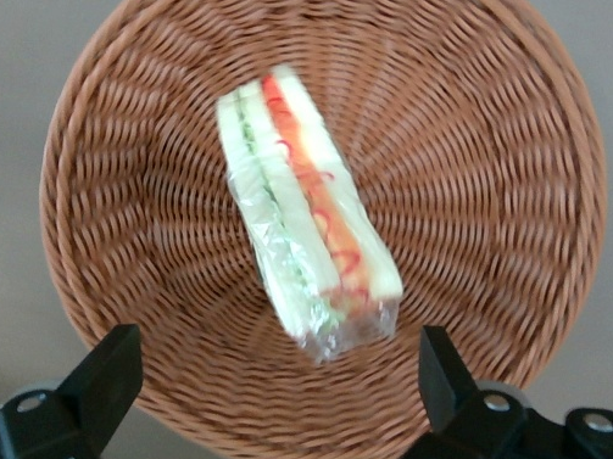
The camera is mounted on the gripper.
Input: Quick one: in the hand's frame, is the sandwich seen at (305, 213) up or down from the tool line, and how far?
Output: Up 3.4 cm
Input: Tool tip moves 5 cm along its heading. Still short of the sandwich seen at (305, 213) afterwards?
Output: No
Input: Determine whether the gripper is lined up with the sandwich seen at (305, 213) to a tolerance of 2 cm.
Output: No
